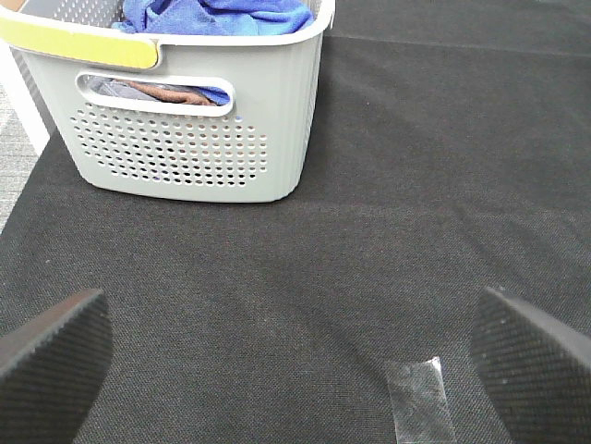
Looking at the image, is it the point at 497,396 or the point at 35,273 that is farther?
the point at 35,273

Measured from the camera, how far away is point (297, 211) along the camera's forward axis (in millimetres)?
467

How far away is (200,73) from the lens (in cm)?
33.4

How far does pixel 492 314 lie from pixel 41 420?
0.333 feet

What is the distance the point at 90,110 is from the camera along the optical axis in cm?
37.5

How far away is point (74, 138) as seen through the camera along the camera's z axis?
16.13 inches

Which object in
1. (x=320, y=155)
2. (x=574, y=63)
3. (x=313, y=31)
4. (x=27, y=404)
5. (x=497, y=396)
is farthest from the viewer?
(x=574, y=63)

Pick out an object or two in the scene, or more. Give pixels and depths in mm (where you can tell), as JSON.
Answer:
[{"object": "basket", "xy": [186, 149], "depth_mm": 401}, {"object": "towel", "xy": [217, 14]}]

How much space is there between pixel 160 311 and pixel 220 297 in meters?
0.051

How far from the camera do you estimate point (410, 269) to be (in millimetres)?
429

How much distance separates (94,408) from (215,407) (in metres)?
0.088

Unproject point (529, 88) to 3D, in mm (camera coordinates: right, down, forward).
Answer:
(323, -155, 630)

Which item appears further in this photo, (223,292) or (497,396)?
(223,292)

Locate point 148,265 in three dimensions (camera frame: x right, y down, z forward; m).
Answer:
(-0.133, 0.058, 0.418)

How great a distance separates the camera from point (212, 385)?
35.1cm

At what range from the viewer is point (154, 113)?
0.371 m

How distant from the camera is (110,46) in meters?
0.315

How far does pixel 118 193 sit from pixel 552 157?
19.28 inches
